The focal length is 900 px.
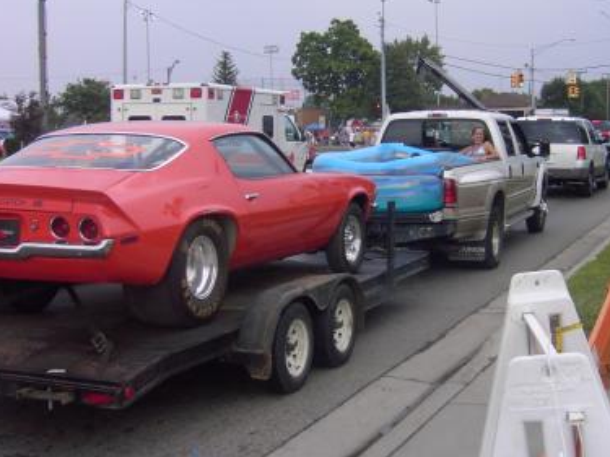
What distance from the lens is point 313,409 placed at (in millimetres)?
5955

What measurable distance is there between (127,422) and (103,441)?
33 centimetres

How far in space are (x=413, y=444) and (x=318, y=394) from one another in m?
1.24

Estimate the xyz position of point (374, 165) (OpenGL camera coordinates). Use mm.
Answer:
(750, 680, -9568)

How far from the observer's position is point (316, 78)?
75.0m

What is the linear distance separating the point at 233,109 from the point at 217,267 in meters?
15.3

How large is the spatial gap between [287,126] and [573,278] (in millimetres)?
14708

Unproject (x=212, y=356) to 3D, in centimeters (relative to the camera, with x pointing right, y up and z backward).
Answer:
(-56, -78, -556)

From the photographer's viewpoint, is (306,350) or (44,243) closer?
(44,243)

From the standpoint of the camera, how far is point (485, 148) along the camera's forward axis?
453 inches

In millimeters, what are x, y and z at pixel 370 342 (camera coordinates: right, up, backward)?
(559, -973, -7726)

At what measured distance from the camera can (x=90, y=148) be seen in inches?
238

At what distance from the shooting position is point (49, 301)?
21.5 feet

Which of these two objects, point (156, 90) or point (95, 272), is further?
point (156, 90)

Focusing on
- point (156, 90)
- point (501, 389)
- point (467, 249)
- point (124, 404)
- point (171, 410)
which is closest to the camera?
point (501, 389)

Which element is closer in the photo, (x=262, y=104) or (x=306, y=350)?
(x=306, y=350)

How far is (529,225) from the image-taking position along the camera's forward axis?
582 inches

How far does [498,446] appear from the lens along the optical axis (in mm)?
3325

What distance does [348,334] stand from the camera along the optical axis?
7.06m

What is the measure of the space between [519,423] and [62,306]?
13.1 ft

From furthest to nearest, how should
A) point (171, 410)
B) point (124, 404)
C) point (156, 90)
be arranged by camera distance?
1. point (156, 90)
2. point (171, 410)
3. point (124, 404)

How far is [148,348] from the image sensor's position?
17.3ft

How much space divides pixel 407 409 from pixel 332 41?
70.1 meters
